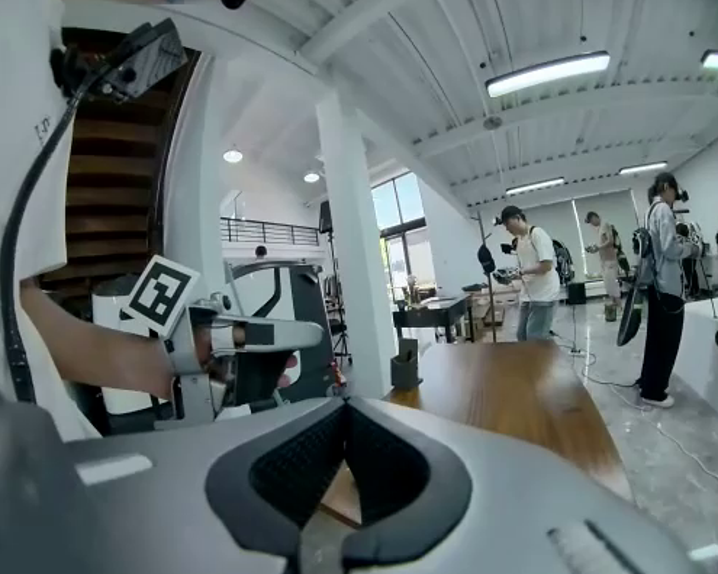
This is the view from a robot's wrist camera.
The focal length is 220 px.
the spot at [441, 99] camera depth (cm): 176
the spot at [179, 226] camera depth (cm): 115
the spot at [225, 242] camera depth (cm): 571
